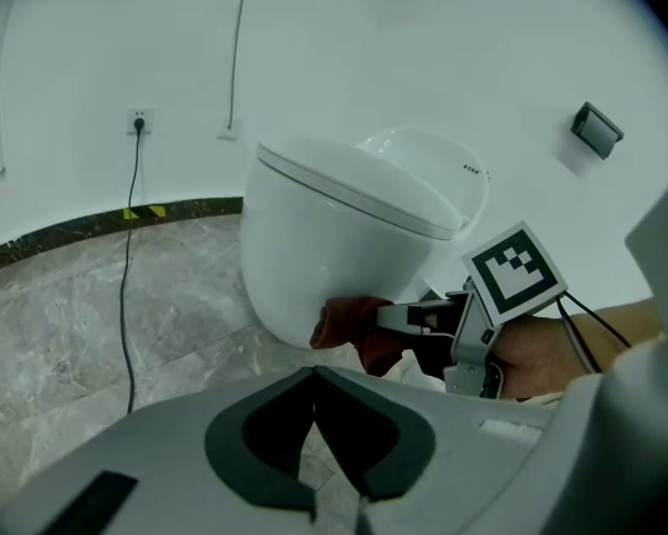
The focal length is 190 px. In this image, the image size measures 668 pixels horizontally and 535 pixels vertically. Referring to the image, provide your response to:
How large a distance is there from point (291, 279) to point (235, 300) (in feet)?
1.138

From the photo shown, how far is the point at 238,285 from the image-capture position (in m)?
0.546

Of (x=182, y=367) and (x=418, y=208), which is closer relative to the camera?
(x=418, y=208)

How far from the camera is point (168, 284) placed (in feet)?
1.420

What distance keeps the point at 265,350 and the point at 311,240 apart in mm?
356

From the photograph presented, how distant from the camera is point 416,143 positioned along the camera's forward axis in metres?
0.500

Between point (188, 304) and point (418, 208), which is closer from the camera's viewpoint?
point (418, 208)

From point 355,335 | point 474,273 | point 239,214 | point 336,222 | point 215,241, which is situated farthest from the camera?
point 239,214

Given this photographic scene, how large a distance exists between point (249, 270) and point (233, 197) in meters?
0.685

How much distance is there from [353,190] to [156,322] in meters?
0.535

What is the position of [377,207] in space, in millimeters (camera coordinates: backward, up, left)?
(-187, 62, -45)

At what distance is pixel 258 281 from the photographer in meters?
0.295

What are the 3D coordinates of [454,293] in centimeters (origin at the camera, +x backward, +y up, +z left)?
(-15.2, -2.2, -10.6)

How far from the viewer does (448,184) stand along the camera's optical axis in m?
0.460

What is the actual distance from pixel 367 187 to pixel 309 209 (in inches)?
2.60

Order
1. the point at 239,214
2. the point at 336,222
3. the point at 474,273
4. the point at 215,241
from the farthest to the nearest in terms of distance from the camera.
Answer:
the point at 239,214 > the point at 215,241 > the point at 336,222 > the point at 474,273

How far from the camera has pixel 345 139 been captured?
0.961 m

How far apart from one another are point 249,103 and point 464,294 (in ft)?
3.006

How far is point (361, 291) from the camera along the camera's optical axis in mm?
247

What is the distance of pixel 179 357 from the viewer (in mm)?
319

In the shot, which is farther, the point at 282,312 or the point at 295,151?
the point at 282,312

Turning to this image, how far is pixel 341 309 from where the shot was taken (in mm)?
236

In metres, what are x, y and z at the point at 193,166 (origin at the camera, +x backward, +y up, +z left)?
(-0.577, 0.413, 0.551)
